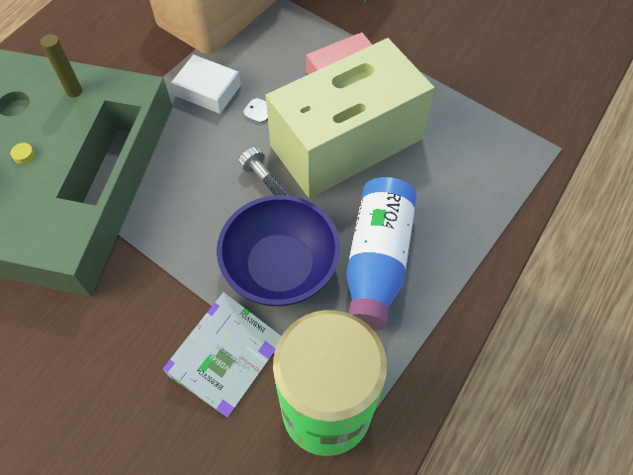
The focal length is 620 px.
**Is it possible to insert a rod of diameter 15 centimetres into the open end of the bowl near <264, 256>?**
no

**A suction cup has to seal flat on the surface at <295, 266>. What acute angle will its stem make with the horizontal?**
90 deg

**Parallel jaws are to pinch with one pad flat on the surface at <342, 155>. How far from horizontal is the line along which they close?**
0 deg

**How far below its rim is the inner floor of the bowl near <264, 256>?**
3 centimetres

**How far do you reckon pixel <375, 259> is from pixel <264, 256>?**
10 centimetres

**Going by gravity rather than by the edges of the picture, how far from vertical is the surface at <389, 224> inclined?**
81 deg

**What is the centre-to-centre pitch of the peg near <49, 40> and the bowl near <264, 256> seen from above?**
24 centimetres

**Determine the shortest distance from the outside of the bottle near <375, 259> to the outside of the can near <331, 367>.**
3 centimetres

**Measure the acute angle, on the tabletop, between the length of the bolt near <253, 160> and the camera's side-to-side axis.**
54 deg

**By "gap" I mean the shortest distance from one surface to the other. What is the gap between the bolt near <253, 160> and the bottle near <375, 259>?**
6 centimetres

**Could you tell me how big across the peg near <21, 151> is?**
2 centimetres

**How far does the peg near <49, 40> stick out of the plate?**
6 centimetres

